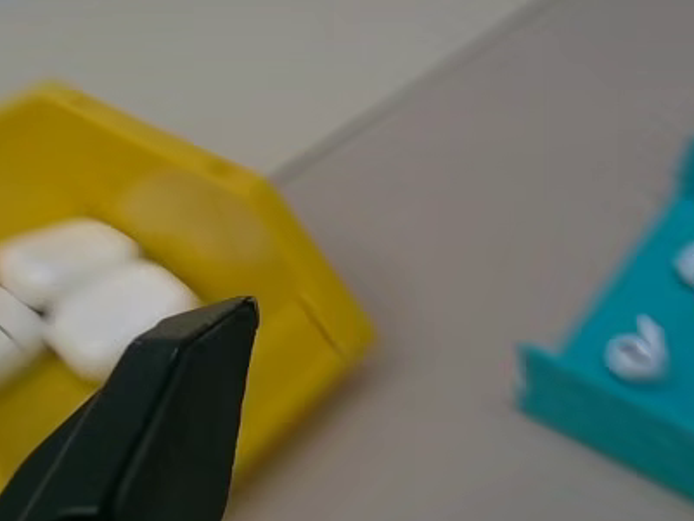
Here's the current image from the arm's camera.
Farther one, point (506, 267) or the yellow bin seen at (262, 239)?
point (506, 267)
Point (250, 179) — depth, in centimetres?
21.5
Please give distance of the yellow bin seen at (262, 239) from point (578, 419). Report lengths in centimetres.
11.3
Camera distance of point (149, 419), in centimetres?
6.9
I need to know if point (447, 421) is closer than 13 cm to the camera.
no
